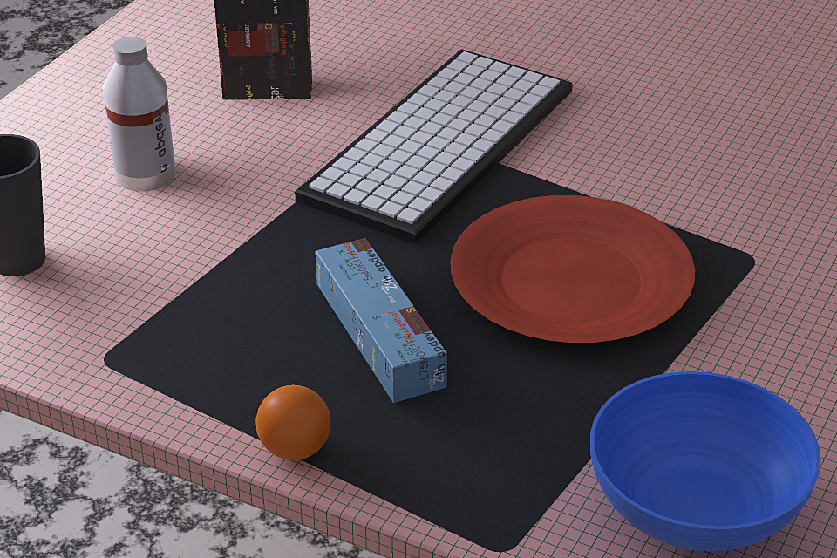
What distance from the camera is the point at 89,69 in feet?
5.828

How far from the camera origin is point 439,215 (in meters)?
1.555

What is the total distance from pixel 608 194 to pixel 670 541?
1.544 feet

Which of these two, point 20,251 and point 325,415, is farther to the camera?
point 20,251

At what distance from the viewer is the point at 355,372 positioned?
1.394 metres

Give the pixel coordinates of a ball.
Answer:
[293,422]

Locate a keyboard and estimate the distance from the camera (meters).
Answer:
(434, 145), 1.629 meters

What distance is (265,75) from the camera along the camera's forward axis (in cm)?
171.0

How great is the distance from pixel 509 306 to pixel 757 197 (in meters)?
0.291

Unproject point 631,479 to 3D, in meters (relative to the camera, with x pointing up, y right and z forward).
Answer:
(-0.150, 0.159, 1.282)

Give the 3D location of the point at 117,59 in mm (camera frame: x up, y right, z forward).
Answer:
(196, -269, 1535)

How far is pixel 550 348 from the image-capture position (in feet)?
4.651

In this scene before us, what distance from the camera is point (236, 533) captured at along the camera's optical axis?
229.4cm

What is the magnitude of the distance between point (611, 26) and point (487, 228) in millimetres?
416

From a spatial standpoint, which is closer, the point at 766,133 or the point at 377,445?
the point at 377,445

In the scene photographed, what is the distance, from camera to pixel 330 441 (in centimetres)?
133.0

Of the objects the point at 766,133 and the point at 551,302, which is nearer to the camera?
the point at 551,302

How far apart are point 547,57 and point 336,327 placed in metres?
0.488

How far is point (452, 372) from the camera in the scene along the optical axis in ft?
4.573
